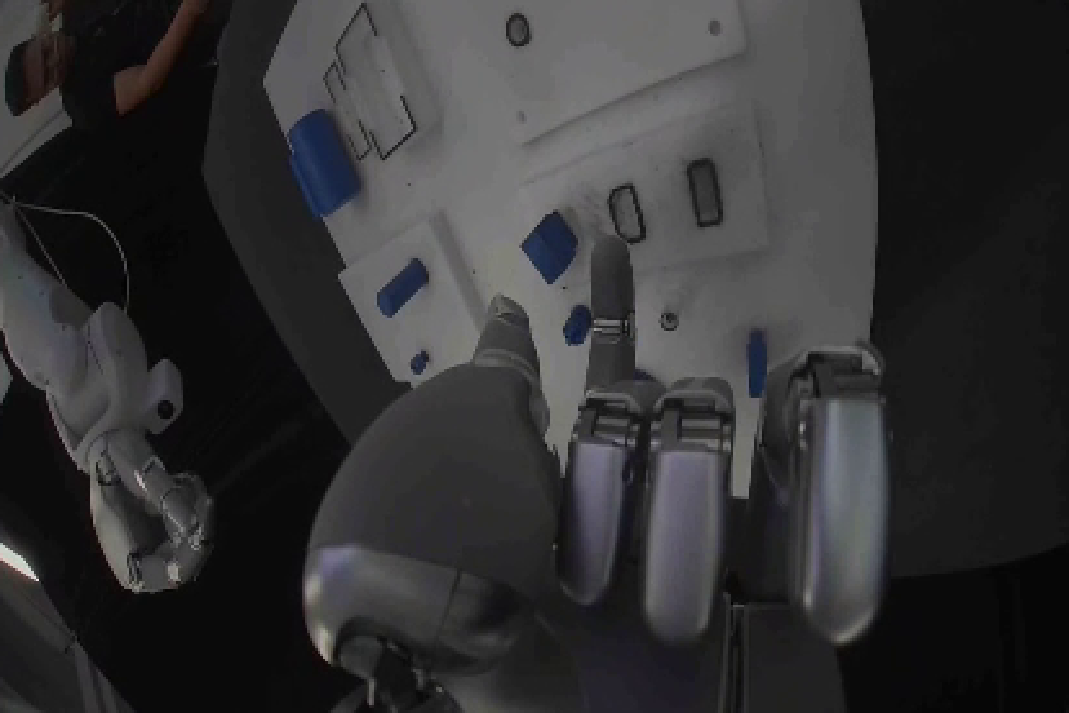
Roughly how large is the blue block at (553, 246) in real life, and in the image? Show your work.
Real size ≈ 2.4 cm
Endpoints: (535, 265), (569, 230)
Size in the image = √((569 − 535)² + (265 − 230)²) = 49 px
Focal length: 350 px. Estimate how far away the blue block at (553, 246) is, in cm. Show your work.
Distance from the camera = focal length × real size / size in the image = 350 × 2.4 / 49 = 17.1 cm
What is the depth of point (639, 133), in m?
0.14
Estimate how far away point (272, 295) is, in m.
0.47
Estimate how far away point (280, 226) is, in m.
0.35
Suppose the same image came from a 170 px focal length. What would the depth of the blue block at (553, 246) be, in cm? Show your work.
Distance from the camera = focal length × real size / size in the image = 170 × 2.4 / 49 = 8.3 cm
